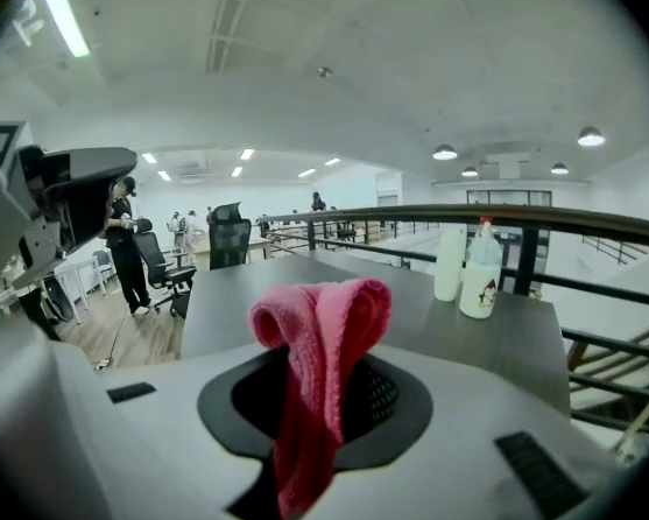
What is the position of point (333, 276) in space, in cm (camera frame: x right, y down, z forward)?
(3.7, 6.7, 69.2)

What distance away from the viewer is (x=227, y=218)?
135.3 cm

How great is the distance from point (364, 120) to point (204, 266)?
4093 millimetres

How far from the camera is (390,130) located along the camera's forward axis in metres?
3.638

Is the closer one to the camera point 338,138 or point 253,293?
point 253,293

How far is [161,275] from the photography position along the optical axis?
1.550 meters

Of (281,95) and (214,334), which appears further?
(281,95)

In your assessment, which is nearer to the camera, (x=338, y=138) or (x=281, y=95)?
(x=281, y=95)

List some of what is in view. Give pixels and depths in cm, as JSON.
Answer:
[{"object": "pink cloth", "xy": [318, 357], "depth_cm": 8.1}]

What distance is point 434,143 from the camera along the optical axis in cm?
434.6

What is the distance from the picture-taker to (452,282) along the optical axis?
416mm

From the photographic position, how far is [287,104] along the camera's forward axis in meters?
2.306

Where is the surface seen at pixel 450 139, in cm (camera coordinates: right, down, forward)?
(375.6, -348.7, 388.5)

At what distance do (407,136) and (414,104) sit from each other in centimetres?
125.4

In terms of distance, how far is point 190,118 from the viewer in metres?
1.631

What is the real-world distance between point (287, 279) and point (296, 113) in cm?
317.2

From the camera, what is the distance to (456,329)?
323 millimetres

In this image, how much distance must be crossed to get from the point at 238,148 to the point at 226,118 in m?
0.503
